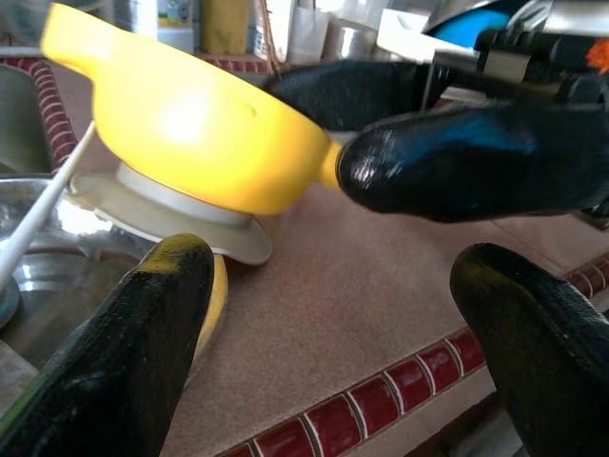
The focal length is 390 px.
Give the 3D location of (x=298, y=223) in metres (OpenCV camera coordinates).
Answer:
(-0.005, -0.002, 0.225)

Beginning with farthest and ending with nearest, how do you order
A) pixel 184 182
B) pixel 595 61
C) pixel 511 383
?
1. pixel 184 182
2. pixel 595 61
3. pixel 511 383

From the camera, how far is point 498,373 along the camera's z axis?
80 mm

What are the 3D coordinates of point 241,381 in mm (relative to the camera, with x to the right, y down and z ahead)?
(-23, 54, 134)

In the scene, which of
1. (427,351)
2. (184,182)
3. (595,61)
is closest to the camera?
(595,61)

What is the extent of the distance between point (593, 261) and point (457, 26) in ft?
1.614

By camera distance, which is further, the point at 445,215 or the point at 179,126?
the point at 179,126

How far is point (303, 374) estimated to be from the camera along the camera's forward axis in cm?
14.1

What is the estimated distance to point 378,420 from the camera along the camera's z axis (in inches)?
5.45

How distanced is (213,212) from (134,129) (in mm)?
42

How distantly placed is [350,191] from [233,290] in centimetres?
10.0

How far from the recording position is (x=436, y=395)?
0.509ft

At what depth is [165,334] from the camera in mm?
68

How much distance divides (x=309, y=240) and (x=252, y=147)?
0.283 feet

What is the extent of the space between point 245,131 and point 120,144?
1.92 inches

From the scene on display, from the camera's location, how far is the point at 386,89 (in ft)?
0.516

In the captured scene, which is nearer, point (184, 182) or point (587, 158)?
point (587, 158)

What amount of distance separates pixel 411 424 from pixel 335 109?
12.8 cm

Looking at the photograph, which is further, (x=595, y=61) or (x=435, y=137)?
(x=595, y=61)

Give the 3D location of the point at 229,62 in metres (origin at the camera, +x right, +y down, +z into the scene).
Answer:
(-0.107, -0.226, 0.528)

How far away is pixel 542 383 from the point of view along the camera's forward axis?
65 mm

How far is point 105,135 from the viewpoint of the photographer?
0.146m

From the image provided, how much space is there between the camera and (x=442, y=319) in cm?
18.1
